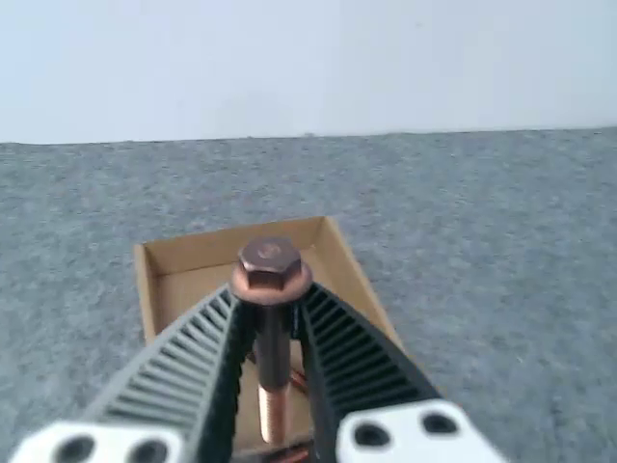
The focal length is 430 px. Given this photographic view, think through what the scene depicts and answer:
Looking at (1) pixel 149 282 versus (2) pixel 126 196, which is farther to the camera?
(2) pixel 126 196

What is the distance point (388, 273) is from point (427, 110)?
0.771ft

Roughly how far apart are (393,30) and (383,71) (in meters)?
0.04

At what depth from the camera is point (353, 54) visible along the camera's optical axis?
427 mm

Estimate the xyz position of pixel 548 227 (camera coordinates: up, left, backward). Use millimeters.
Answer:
(5, -243, -440)

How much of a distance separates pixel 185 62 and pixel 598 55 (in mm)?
479

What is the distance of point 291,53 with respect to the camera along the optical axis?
1.339 feet

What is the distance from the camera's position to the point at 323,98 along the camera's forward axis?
45.4cm

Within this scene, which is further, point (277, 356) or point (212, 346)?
point (277, 356)

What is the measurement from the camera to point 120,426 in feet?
0.23

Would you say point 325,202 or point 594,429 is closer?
point 594,429

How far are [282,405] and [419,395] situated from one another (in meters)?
0.07

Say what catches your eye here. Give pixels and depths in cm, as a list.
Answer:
- copper bolt (273, 268): 10.1 cm

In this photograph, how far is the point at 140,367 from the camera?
85 millimetres

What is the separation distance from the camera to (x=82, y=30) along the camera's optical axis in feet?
1.12

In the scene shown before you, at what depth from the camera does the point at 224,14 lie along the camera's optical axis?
366 mm

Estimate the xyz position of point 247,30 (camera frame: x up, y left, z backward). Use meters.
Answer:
(0.176, 0.052, -0.381)

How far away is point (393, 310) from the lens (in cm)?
34.0
